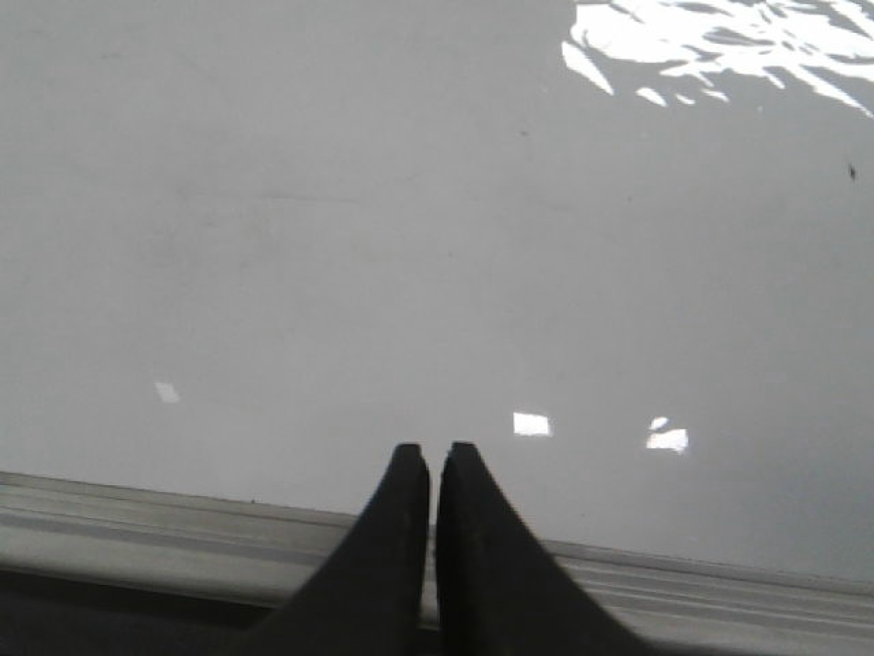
Q: How does the arm need to move the fingertips, in the gripper frame, to reach the grey metal rail at (165, 513), in mm?
A: Left 63 mm, down 32 mm and forward 36 mm
